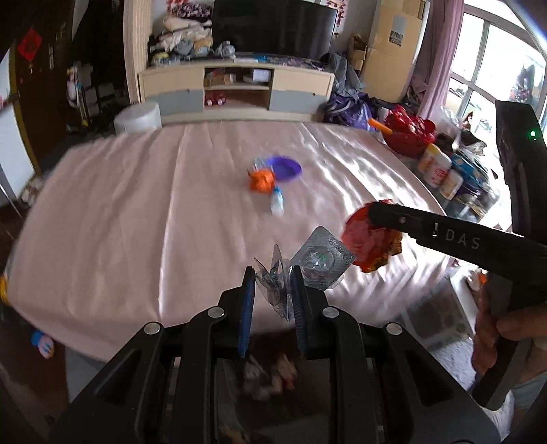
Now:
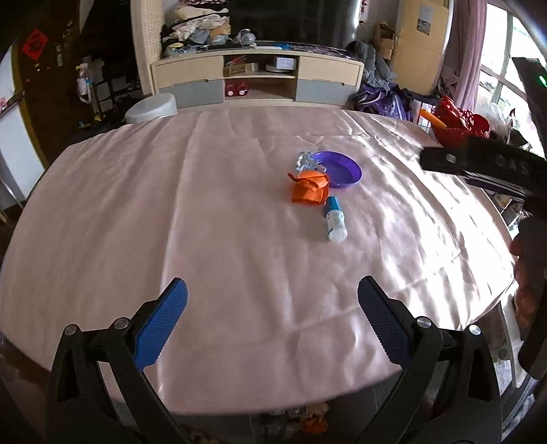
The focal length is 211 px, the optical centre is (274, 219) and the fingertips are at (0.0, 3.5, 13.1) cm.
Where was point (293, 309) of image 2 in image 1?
[246, 252]
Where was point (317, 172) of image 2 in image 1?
[266, 171]
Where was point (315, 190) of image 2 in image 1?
[264, 183]
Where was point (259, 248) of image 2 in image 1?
[227, 217]
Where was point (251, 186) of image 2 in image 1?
[223, 181]
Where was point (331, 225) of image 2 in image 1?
[272, 202]
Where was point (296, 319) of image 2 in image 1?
[248, 257]
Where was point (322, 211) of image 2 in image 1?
[269, 196]
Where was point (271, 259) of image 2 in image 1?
[233, 225]
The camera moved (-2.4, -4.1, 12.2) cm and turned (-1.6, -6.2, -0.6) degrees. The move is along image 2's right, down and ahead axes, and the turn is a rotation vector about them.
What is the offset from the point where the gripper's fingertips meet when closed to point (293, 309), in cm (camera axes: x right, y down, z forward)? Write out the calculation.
Same point in image 1: (246, 252)
Lens distortion: too large to triangulate
Depth: about 16.7 cm
Right of the camera: about 1.6 cm
Down from the camera: about 7.7 cm
From the fingertips = (right, down, depth) - fingertips = (1.6, 7.7, 16.7) - (0.0, 3.5, 13.1) = (1.6, 4.2, 3.6) cm
If I closed now, would that point be between the fingertips? no
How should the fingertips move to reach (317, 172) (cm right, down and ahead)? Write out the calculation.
Same point in image 1: (266, 171)
Lens distortion: small
With the camera's turn undone = (266, 171) rotated by (1.6, 6.2, 0.6) degrees = (289, 165)
Disparity in x = 289 - 317 = -28 px
Pixels from centre = 289 - 274 = 15 px
Depth = (focal length * move right - pixels from centre * move ahead) / disparity = (211 * (-2.4) - 15 * 12.2) / (-28) = (-506.4 - 183) / (-28) = -689.4 / (-28) = 24.6 cm
Right of the camera: about 5.2 cm
Down from the camera: about -5.6 cm
From the fingertips = (right, down, depth) - fingertips = (5.2, -5.6, 24.6) - (0.0, 3.5, 13.1) = (5.2, -9.1, 11.5) cm
If I closed now, would that point be between the fingertips? no
